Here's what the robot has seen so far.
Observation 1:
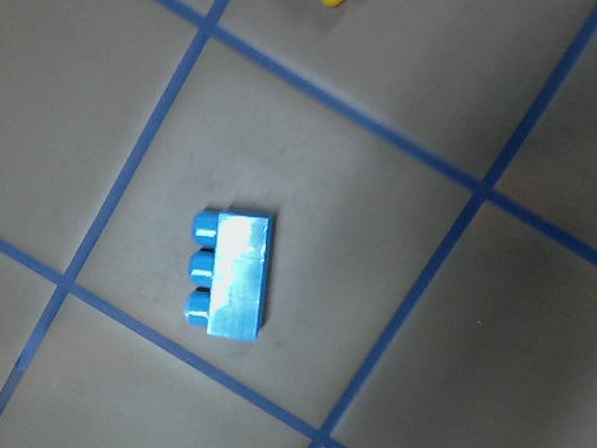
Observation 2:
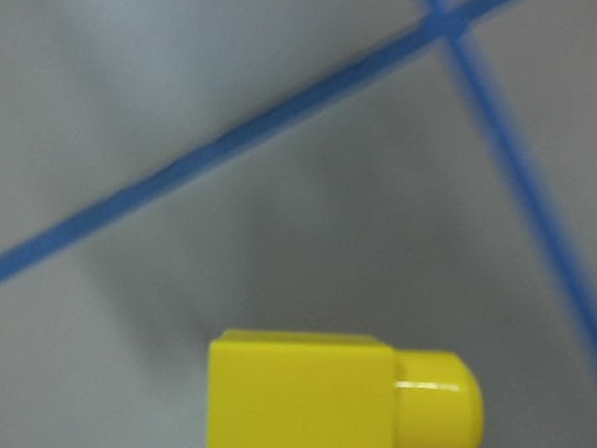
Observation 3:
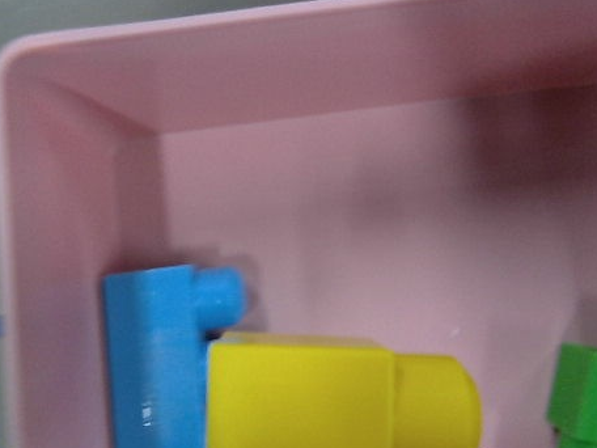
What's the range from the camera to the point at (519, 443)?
288mm

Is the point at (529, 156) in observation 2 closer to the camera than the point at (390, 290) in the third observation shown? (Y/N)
Y

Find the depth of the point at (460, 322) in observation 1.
473mm

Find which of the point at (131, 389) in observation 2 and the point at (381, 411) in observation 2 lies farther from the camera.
the point at (131, 389) in observation 2

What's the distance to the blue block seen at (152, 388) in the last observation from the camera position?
258mm

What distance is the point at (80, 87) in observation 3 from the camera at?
231mm

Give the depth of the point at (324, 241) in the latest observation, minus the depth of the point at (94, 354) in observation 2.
50mm

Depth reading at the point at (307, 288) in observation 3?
293mm

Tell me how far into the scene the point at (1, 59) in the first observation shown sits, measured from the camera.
465mm

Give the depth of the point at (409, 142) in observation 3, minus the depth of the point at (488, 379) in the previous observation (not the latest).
59mm

